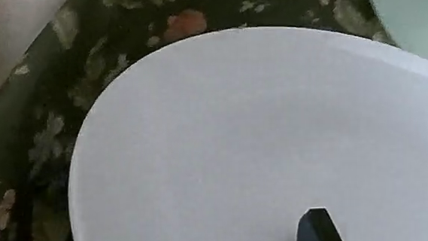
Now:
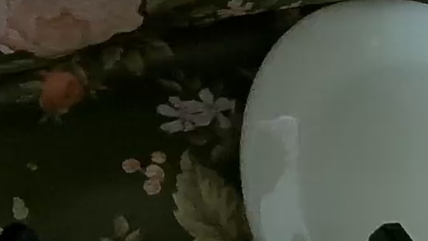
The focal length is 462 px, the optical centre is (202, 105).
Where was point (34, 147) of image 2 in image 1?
out of view
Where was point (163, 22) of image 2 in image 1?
out of view
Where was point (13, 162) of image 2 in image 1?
out of view
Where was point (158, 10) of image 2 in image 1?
out of view
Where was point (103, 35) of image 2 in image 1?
out of view
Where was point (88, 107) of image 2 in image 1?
out of view
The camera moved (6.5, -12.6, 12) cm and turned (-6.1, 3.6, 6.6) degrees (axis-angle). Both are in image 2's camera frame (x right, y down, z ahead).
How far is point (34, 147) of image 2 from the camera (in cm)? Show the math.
In image 1: out of view, so can't triangulate
Estimated depth ≈ 15.0 cm
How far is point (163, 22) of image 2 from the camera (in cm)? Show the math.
In image 1: out of view, so can't triangulate
Estimated depth ≈ 14.8 cm
